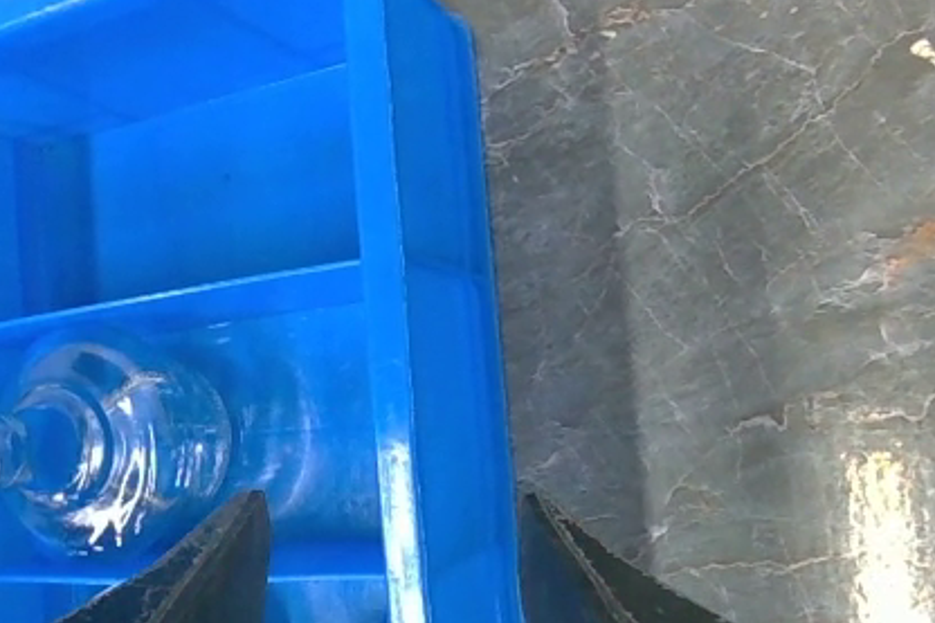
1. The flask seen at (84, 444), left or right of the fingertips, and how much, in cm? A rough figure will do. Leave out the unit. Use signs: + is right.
-9
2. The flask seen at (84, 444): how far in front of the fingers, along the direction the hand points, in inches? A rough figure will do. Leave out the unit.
3
